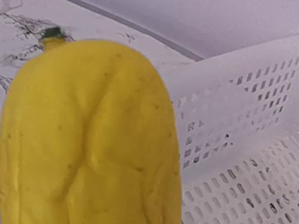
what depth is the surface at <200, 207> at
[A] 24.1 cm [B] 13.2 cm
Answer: A
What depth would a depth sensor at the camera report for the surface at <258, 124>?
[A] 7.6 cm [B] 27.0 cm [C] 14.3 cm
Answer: B
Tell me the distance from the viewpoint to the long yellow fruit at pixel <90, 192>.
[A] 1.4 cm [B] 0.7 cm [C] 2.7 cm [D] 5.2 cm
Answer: D
